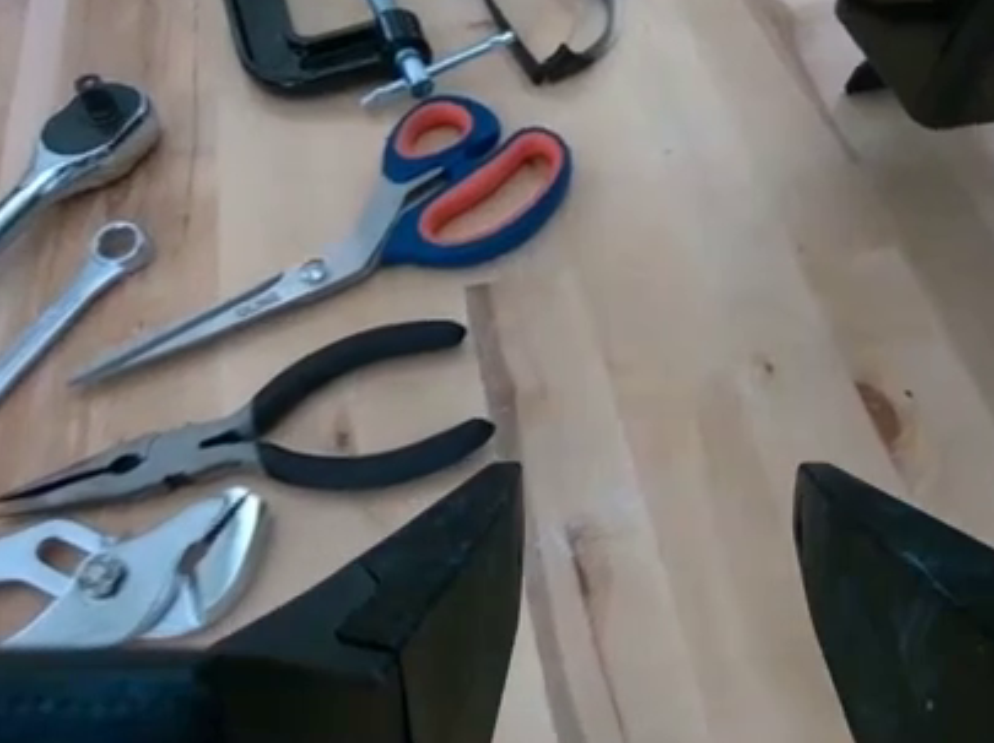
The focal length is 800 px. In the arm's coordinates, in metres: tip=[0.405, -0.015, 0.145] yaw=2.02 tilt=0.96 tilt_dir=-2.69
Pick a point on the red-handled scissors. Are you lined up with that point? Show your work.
Red-handled scissors: pixel (440, 182)
Spot straight below the gripper: (625, 699)
Error right in the picture ≈ -0.070 m
Error up in the picture ≈ 0.190 m
Picture right, in the arm's axes = (cos(yaw), sin(yaw)) = (cos(2.02), sin(2.02)) = (-0.434, 0.901)
Picture up, in the arm's axes = (-sin(yaw), cos(yaw)) = (-0.901, -0.434)
Move = error right × picture right + error up × picture up = -0.070 × (-0.434, 0.901) + 0.190 × (-0.901, -0.434) = (-0.141, -0.146) m
New position = tip + move = (0.405, -0.015) + (-0.141, -0.146) = (0.264, -0.161) m
Distance to move = √((-0.141)² + (-0.146)²) = 0.203 m
Lined up (within 0.02 m)? 0.203 ≥ 0.02, so no
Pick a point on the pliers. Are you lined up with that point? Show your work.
Pliers: pixel (168, 459)
Spot straight below the gripper: (625, 699)
Error right in the picture ≈ -0.144 m
Error up in the picture ≈ 0.067 m
Picture right, in the arm's axes = (cos(yaw), sin(yaw)) = (cos(2.02), sin(2.02)) = (-0.434, 0.901)
Picture up, in the arm's axes = (-sin(yaw), cos(yaw)) = (-0.901, -0.434)
Move = error right × picture right + error up × picture up = -0.144 × (-0.434, 0.901) + 0.067 × (-0.901, -0.434) = (0.002, -0.159) m
New position = tip + move = (0.405, -0.015) + (0.002, -0.159) = (0.407, -0.174) m
Distance to move = √(0.002² + (-0.159)²) = 0.159 m
Lined up (within 0.02 m)? 0.159 ≥ 0.02, so no
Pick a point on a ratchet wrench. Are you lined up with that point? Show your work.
Ratchet wrench: pixel (101, 131)
Spot straight below the gripper: (625, 699)
Error right in the picture ≈ -0.205 m
Error up in the picture ≈ 0.203 m
Picture right, in the arm's axes = (cos(yaw), sin(yaw)) = (cos(2.02), sin(2.02)) = (-0.434, 0.901)
Picture up, in the arm's axes = (-sin(yaw), cos(yaw)) = (-0.901, -0.434)
Move = error right × picture right + error up × picture up = -0.205 × (-0.434, 0.901) + 0.203 × (-0.901, -0.434) = (-0.094, -0.273) m
New position = tip + move = (0.405, -0.015) + (-0.094, -0.273) = (0.311, -0.288) m
Distance to move = √((-0.094)² + (-0.273)²) = 0.289 m
Lined up (within 0.02 m)? 0.289 ≥ 0.02, so no
